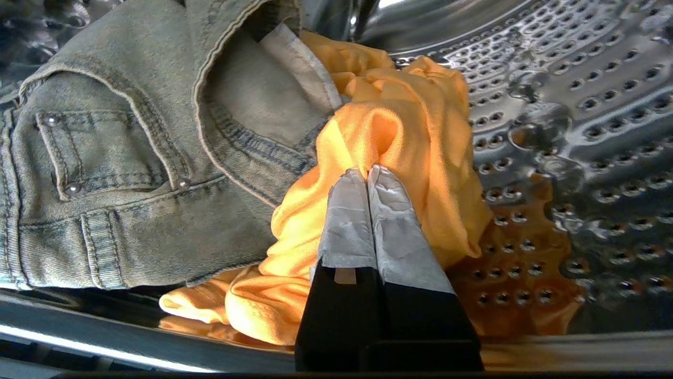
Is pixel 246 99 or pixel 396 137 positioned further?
pixel 246 99

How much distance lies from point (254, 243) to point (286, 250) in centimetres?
5.6

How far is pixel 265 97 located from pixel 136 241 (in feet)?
0.341

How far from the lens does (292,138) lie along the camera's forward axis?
0.186 metres

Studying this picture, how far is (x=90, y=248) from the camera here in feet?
0.532

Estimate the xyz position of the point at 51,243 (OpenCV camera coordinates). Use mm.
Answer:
(-137, 26, 158)

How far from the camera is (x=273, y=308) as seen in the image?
129 mm

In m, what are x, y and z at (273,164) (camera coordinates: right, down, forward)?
(-0.036, -0.014, 0.181)

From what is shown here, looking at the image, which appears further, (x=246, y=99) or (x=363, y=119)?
(x=246, y=99)

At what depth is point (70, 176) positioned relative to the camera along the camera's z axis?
0.170m

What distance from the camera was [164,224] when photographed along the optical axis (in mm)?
178

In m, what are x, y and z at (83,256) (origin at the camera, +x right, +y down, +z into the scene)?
(-0.124, 0.032, 0.161)

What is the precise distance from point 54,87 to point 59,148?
41mm

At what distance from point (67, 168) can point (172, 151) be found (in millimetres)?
50

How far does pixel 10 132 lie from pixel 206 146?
9.9cm

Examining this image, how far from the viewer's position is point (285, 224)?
5.68 inches

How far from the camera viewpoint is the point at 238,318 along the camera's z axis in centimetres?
13.1

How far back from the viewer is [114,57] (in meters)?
0.207

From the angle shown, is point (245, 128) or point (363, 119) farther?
point (245, 128)

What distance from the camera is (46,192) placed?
6.46 inches
